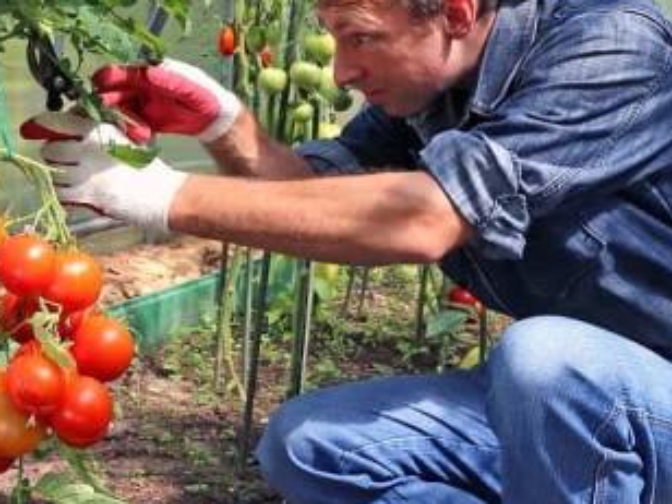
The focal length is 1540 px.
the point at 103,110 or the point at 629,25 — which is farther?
the point at 629,25

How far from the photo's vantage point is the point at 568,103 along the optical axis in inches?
90.6

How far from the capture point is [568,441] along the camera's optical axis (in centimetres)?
233

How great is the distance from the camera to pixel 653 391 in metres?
2.35

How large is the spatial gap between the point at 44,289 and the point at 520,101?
96 cm

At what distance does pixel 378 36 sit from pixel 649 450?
30.0 inches

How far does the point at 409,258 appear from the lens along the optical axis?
2219 mm

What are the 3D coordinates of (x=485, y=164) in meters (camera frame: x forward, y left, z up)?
(2.22, -0.21, 0.12)

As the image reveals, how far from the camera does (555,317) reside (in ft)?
7.99

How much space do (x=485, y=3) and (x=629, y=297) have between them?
0.53 metres

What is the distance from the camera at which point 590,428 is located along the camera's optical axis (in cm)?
232

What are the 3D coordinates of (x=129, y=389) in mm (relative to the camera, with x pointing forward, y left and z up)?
(4096, 551, -367)

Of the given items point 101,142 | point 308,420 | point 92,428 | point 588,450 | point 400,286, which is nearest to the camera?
point 92,428

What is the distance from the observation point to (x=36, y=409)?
1.57 meters

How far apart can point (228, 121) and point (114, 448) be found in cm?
126

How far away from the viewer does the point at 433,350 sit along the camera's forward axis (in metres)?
4.76

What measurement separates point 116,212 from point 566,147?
69cm

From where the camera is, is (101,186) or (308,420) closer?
(101,186)

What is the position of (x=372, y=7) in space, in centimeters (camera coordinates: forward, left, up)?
(240, -5, 38)

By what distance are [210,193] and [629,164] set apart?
2.16 feet

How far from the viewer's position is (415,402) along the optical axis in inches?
112

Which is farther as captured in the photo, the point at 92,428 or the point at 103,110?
the point at 103,110

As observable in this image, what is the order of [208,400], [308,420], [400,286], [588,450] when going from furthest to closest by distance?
[400,286] > [208,400] > [308,420] > [588,450]
